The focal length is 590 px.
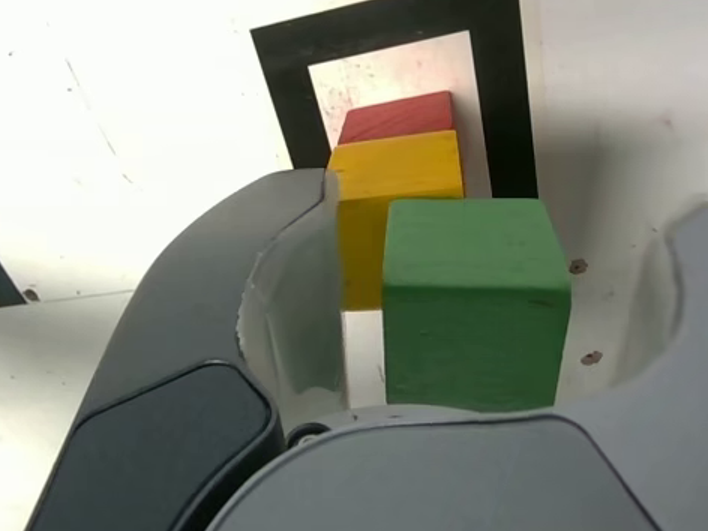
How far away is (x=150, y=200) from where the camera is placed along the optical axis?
0.864 ft

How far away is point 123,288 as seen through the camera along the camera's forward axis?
0.297 meters

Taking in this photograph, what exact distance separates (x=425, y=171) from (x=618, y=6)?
0.099 m

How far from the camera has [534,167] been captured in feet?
0.769

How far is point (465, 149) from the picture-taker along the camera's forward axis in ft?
0.765

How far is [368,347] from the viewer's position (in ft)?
0.987

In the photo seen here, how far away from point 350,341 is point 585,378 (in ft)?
0.385

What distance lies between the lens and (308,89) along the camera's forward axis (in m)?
0.226

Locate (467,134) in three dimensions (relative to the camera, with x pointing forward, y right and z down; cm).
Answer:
(22.9, 4.4, -5.2)

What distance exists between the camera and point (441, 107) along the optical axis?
20.7 cm

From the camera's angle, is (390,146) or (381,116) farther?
(381,116)

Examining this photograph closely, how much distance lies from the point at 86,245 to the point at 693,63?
27.1 cm

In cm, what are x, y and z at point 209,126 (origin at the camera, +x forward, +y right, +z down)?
(23.9, -6.0, -5.8)

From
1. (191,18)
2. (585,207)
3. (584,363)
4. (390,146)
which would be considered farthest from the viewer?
(584,363)

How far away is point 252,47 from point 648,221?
0.571 feet

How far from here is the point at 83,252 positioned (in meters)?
0.286

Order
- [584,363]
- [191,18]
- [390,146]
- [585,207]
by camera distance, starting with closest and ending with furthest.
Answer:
1. [390,146]
2. [191,18]
3. [585,207]
4. [584,363]

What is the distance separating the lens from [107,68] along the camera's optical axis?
0.750 feet

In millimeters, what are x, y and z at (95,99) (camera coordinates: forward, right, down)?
(237, -109, -70)

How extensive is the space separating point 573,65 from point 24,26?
0.213m

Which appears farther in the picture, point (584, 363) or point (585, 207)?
point (584, 363)

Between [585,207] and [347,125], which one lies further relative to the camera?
[585,207]

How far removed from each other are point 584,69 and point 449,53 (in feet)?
0.160
